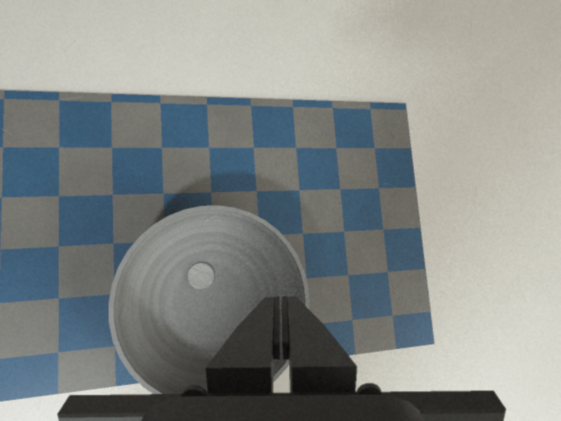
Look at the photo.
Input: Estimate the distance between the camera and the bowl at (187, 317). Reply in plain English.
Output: I'd say 0.313m.
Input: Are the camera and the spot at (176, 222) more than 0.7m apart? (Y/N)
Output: N.
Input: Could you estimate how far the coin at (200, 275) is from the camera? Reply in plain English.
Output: Its depth is about 0.317m.
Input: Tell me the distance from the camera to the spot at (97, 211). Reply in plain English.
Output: It's about 0.312m away.
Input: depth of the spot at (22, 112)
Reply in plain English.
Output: 0.310m.
